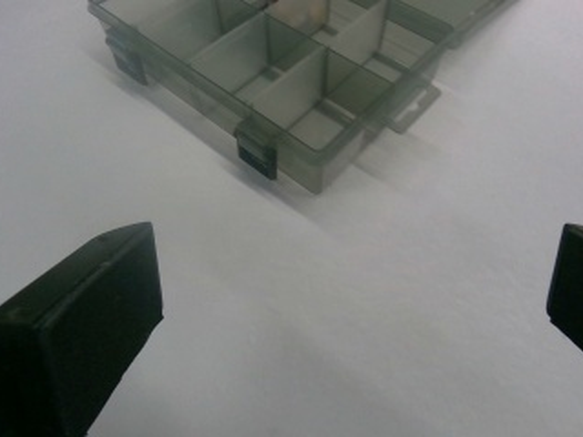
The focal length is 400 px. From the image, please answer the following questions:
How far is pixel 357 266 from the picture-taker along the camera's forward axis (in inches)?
8.13

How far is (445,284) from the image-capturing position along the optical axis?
200mm

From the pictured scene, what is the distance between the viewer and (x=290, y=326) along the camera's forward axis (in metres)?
0.193

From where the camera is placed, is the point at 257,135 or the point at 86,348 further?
the point at 257,135

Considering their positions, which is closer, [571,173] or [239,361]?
[239,361]

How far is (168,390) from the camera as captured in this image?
18.1 centimetres

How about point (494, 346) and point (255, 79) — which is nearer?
point (494, 346)

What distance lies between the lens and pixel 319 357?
0.185 m

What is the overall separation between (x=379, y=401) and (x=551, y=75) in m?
0.251

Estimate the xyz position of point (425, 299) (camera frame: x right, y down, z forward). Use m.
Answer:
(0.068, 0.041, 0.197)

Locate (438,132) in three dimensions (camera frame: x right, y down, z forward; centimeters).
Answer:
(9.4, -5.5, 24.8)

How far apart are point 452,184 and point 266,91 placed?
119 mm

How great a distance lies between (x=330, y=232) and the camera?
0.217 metres

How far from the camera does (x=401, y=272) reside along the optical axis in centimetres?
20.4

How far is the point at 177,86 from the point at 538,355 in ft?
0.807

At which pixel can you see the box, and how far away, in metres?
(294,82), 0.223 metres

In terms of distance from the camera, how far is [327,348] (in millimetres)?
187

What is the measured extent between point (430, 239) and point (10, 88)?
0.962ft
